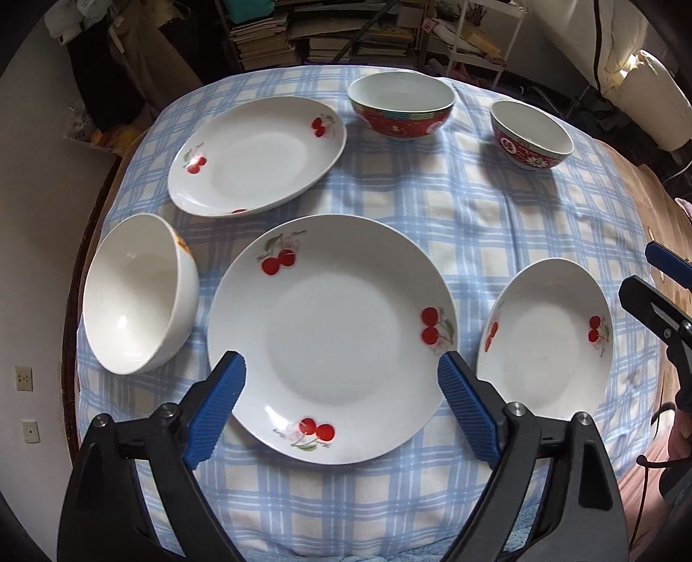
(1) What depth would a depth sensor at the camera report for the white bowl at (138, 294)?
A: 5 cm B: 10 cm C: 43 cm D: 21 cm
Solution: D
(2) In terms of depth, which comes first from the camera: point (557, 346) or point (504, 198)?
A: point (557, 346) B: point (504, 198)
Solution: A
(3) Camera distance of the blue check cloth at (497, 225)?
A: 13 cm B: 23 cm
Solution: B
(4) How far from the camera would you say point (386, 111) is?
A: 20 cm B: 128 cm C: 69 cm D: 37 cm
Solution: A
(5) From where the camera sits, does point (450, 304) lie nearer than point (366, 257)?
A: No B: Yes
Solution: B
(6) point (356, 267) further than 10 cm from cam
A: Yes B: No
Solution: A
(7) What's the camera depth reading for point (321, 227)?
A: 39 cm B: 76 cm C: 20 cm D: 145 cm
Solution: C
